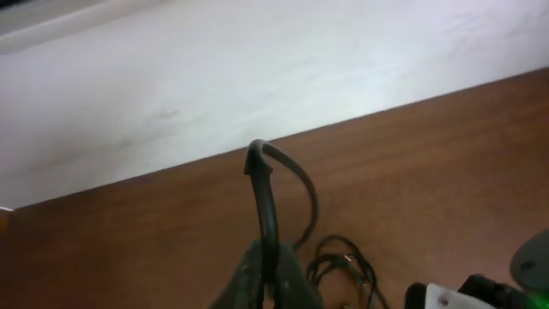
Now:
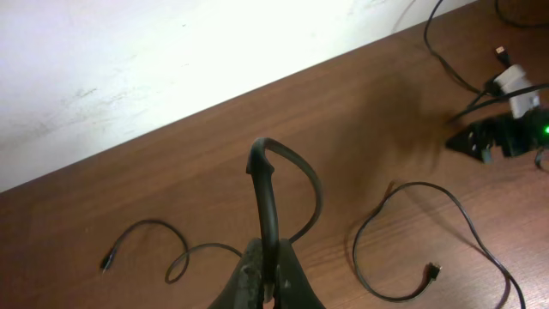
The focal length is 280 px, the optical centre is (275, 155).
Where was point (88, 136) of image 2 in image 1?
[162, 152]
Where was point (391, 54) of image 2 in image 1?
[492, 104]
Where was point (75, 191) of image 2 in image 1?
[142, 202]
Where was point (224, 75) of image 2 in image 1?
[301, 108]
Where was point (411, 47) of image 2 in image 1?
[518, 98]
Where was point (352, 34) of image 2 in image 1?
[447, 78]
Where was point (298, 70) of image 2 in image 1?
[378, 110]
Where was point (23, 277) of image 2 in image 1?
[86, 276]
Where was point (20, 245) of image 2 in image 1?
[88, 245]
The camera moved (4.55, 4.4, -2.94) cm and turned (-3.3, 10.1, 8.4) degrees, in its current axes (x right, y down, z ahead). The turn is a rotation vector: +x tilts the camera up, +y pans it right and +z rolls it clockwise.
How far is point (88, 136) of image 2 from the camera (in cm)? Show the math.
Same point in image 1: (162, 152)
Lens distortion: small
Without the rotation = (162, 152) rotated by (3.3, -10.1, -8.4) degrees = (99, 157)
Parallax in y = 157 - 136 = 21 px
Pixels from centre = 157 - 155 = 2 px
Depth = (focal length * move down - pixels from centre * move ahead) / parallax = (280 * 4.4 - 2 * (-2.94)) / 21 = (1232 - (-5.88)) / 21 = 1237.88 / 21 = 58.9 cm
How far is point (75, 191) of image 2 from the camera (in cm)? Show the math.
Same point in image 1: (142, 202)
Lens distortion: small
Without the rotation = (142, 202) rotated by (3.3, -10.1, -8.4) degrees = (86, 214)
Parallax in y = 214 - 191 = 23 px
Pixels from centre = 214 - 155 = 59 px
Depth = (focal length * move down - pixels from centre * move ahead) / parallax = (280 * 4.4 - 59 * (-2.94)) / 23 = (1232 - (-173.46)) / 23 = 1405.46 / 23 = 61.1 cm
